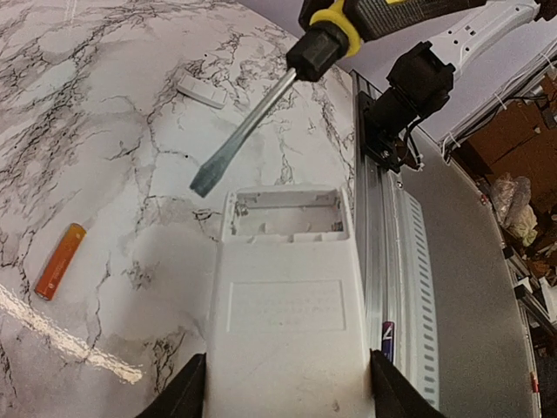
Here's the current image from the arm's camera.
Give the depth of pixel [237, 253] relative to the camera. Report lengths in millimetres. Roughly is fine. Say it as you would aloud. one hundred seven millimetres
Give the depth of pixel [90, 368] relative to the camera. Report lengths in millimetres. Roughly is fine. Say it as you would aloud. one hundred six millimetres
Give the depth of pixel [373, 137] relative to the camera. Report lengths in millimetres. Roughly is fine. Say it as you would aloud. three hundred ninety-two millimetres
Give the depth of pixel [378, 242] relative to the camera. Report lengths in millimetres. Roughly is fine. Say it as you would aloud. two hundred eighty-three millimetres
Give the depth of pixel [118, 284] relative to the camera. Report lengths in millimetres. Roughly is fine. Say it as you would aloud. one hundred thirty-six millimetres
